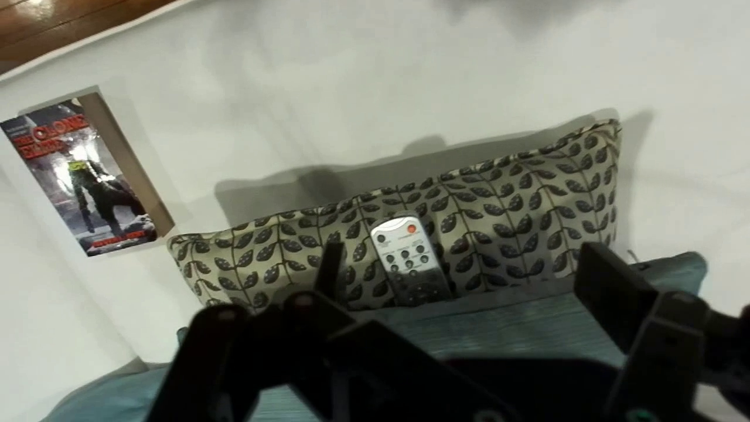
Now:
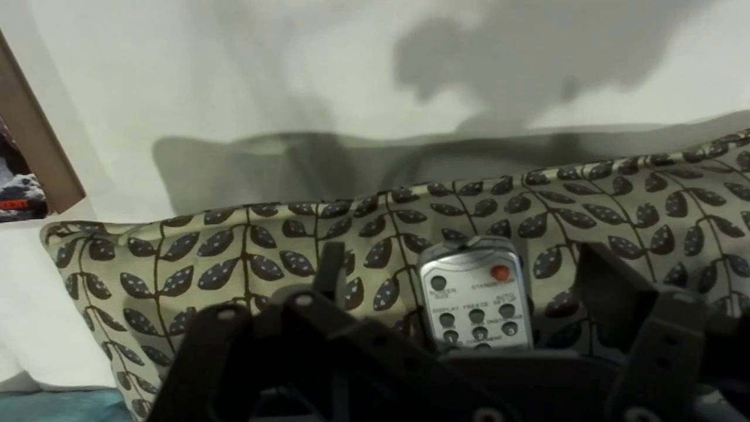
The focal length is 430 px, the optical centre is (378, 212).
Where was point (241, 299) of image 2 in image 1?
[280, 263]
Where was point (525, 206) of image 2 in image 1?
[437, 193]
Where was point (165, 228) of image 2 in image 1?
[234, 232]
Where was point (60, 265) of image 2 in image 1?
[179, 259]
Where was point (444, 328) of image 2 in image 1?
[390, 264]
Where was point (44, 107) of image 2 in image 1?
[147, 172]
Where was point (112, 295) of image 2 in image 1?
[211, 270]
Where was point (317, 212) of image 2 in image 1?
[318, 212]
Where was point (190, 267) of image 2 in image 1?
[251, 250]
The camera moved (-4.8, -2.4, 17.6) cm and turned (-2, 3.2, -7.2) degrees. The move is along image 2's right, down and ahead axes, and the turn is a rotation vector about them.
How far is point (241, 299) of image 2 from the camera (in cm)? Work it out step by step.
In image 1: (280, 263)
Lens distortion: small
With the camera's turn undone = (280, 263) rotated by (2, -3.2, 7.2) degrees = (250, 234)
Disparity in y = 234 - 299 = -65 px
Pixels from centre = 234 - 212 = 22 px
Depth = (focal length * move down - pixels from centre * move ahead) / disparity = (430 * (-2.4) - 22 * 17.6) / (-65) = (-1032 - 387.2) / (-65) = -1419.2 / (-65) = 21.8 cm
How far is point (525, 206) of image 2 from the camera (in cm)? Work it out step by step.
In image 1: (437, 193)
Lens distortion: small
With the camera's turn undone = (437, 193) rotated by (2, -3.2, 7.2) degrees = (416, 184)
Disparity in x = 416 - 525 = -109 px
Pixels from centre = 416 - 378 = 38 px
Depth = (focal length * move right - pixels from centre * move ahead) / disparity = (430 * (-4.8) - 38 * 17.6) / (-109) = (-2064 - 668.8) / (-109) = -2732.8 / (-109) = 25.1 cm
